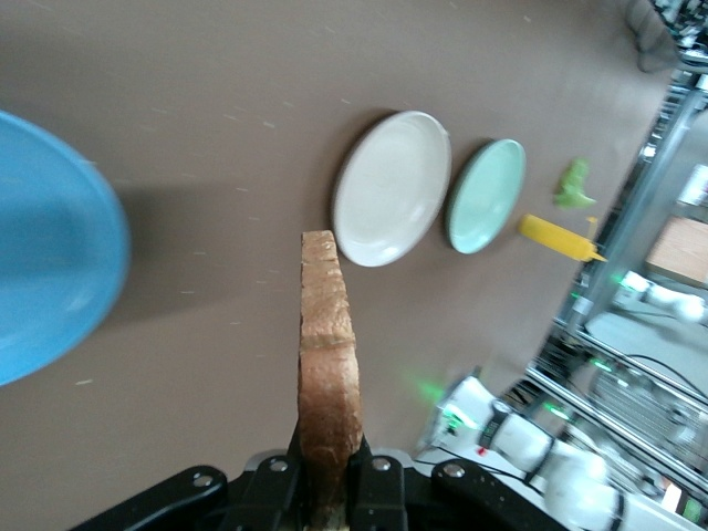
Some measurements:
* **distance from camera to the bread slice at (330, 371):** 4.7 inches
